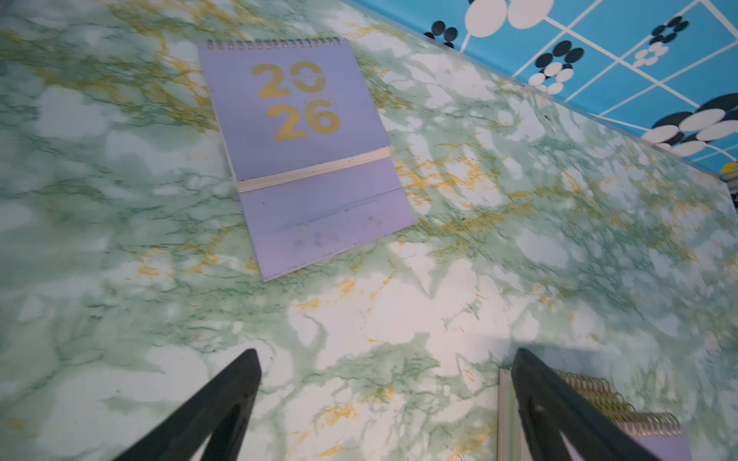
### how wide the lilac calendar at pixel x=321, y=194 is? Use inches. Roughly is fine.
6 inches.

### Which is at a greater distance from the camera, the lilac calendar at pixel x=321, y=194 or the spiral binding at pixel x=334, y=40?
The spiral binding.

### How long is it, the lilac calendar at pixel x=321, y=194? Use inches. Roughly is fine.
9 inches.

